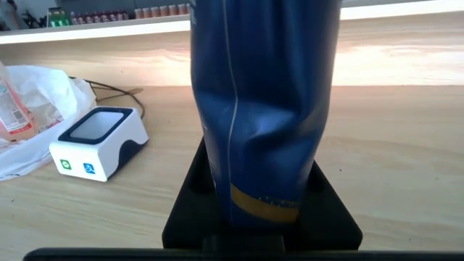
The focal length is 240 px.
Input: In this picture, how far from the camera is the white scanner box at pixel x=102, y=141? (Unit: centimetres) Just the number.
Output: 32.5
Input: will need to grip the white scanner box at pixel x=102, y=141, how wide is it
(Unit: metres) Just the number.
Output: 0.141
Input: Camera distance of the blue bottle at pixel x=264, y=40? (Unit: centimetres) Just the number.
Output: 4.5
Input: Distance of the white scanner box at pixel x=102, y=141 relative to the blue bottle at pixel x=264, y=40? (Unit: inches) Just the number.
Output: 13.2
